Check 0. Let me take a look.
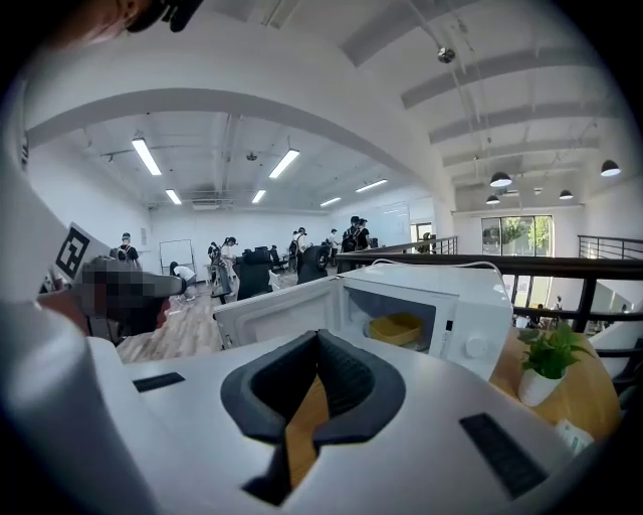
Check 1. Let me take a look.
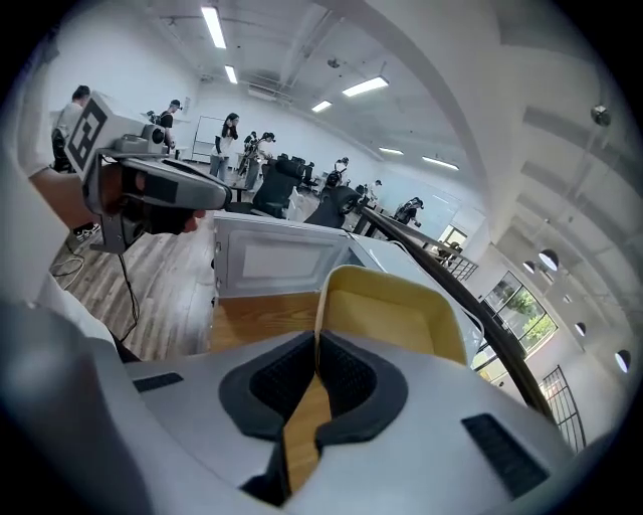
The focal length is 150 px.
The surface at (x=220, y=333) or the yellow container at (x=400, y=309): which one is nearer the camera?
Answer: the yellow container at (x=400, y=309)
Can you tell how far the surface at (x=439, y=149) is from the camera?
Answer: about 3387 mm
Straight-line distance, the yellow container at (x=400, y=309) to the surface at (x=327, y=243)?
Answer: about 298 mm
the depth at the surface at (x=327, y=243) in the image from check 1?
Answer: about 432 mm
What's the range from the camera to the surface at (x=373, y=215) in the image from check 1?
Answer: about 1052 mm
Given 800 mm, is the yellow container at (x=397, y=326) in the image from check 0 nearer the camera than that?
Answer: yes
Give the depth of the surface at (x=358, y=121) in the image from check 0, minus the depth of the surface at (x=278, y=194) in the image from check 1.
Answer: -492 mm
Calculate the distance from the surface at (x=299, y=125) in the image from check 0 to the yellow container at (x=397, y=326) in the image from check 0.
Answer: about 1582 mm
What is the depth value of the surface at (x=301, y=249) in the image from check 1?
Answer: about 411 mm
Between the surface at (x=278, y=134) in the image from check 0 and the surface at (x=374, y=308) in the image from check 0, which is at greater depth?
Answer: the surface at (x=278, y=134) in the image from check 0
